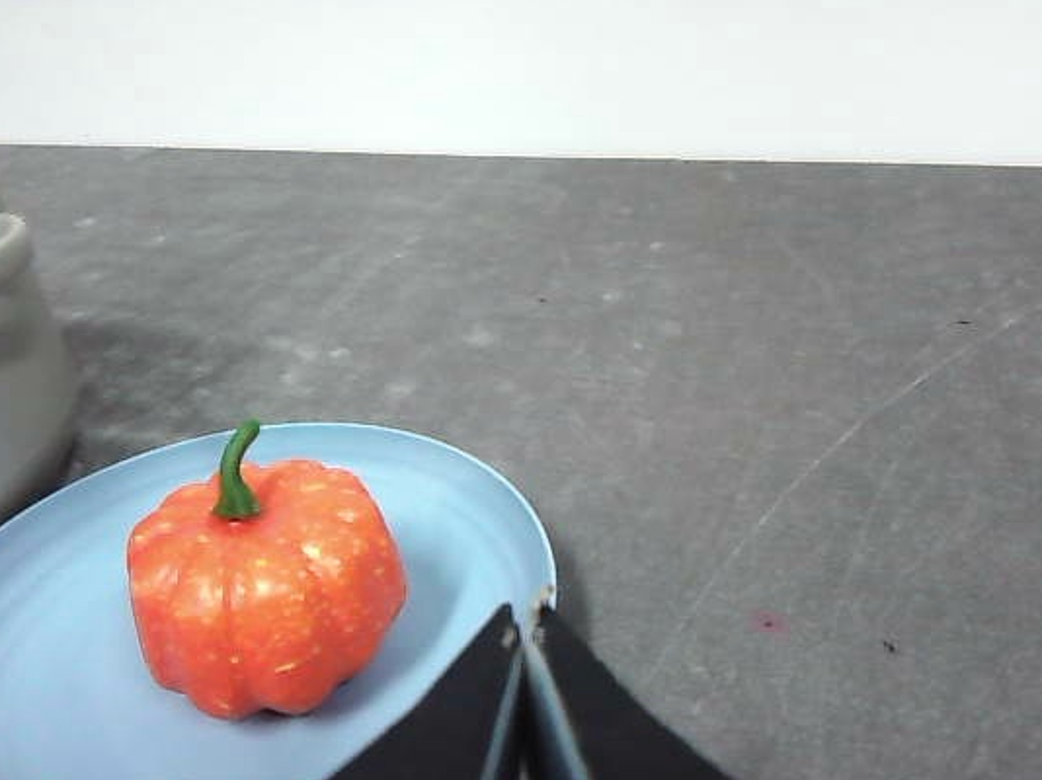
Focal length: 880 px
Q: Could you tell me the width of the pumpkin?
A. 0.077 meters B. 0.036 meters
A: A
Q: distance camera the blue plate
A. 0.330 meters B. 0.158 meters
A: A
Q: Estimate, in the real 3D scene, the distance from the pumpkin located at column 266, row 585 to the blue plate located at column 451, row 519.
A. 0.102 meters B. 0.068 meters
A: A
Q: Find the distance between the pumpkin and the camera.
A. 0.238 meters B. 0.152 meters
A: A
